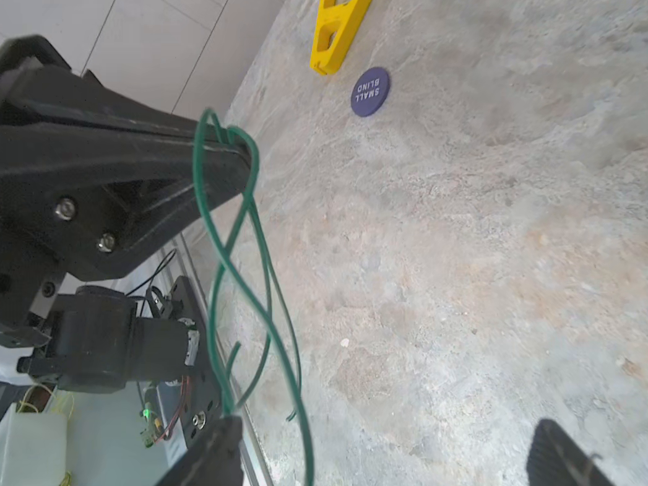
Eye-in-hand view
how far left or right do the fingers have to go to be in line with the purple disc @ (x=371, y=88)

Something like 1.3 cm left.

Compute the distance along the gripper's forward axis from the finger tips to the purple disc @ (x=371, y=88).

The purple disc @ (x=371, y=88) is 35.8 cm ahead.

